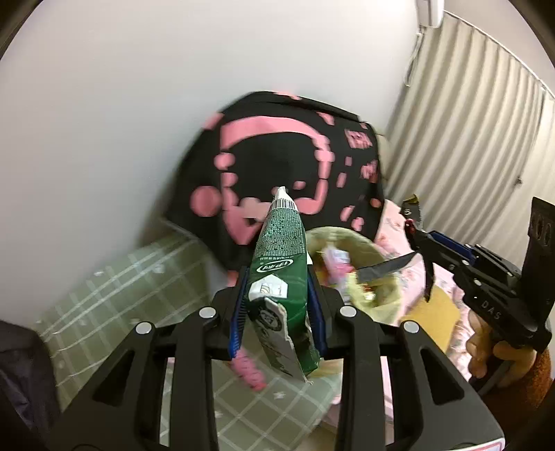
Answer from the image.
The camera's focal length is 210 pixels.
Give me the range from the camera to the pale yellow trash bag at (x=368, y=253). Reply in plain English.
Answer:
Looking through the camera, the pale yellow trash bag at (x=368, y=253) is about 40.0 cm away.
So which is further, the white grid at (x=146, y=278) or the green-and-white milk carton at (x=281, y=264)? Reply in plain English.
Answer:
In this photo, of the white grid at (x=146, y=278) and the green-and-white milk carton at (x=281, y=264), the more distant one is the white grid.
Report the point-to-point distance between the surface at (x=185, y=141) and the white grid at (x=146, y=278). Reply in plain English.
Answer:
From the surface at (x=185, y=141) to the white grid at (x=146, y=278) it is 23.0 cm.
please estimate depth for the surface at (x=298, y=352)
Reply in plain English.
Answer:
Looking through the camera, the surface at (x=298, y=352) is about 10.0 cm away.
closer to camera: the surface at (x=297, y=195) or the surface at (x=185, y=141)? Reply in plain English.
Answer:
Of the surface at (x=297, y=195) and the surface at (x=185, y=141), the lower depth value goes to the surface at (x=185, y=141).
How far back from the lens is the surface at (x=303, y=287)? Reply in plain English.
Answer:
The depth of the surface at (x=303, y=287) is 9.7 cm.
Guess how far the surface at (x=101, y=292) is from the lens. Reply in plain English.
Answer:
The surface at (x=101, y=292) has a depth from the camera of 25.7 cm.
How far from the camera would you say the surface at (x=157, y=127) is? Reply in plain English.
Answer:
The distance between the camera and the surface at (x=157, y=127) comes out to 24.7 cm.
